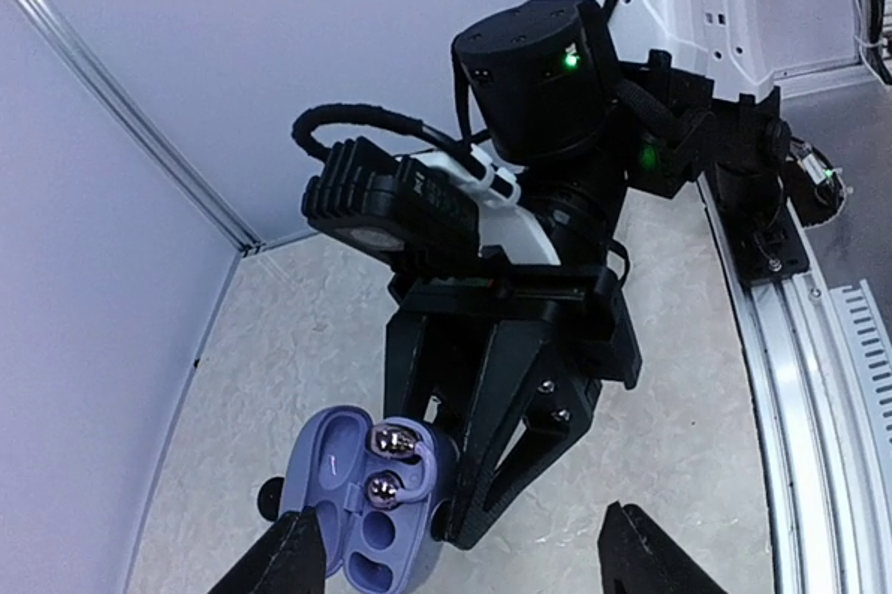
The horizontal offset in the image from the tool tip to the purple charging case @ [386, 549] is twenty-two millimetres left.
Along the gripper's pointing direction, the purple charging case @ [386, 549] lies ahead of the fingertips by thirty-four millimetres.
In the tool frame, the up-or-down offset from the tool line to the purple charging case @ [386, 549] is fifty-seven millimetres down.
